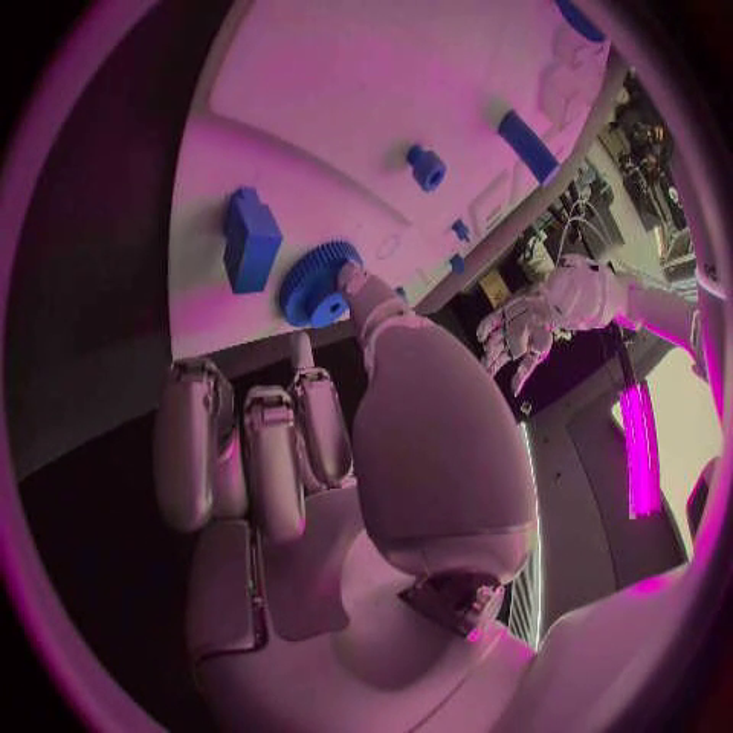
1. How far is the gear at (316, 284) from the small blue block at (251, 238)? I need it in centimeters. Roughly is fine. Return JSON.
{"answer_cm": 7}
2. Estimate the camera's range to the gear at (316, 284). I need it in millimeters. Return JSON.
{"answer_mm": 117}
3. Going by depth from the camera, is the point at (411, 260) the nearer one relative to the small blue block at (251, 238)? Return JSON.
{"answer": false}
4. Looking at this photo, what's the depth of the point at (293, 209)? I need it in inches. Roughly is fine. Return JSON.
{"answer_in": 3}
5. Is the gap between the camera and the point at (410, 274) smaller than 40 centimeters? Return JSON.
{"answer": true}
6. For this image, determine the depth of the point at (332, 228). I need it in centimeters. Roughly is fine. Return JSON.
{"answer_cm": 11}
